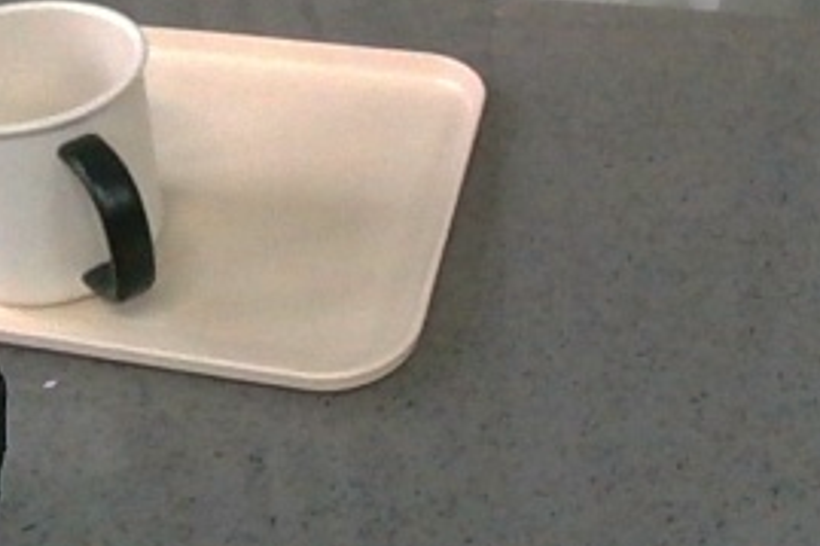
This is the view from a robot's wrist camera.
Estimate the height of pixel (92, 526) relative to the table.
Approx. 0 millimetres
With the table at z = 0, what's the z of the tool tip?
Approx. 238 millimetres
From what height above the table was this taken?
Approx. 310 millimetres
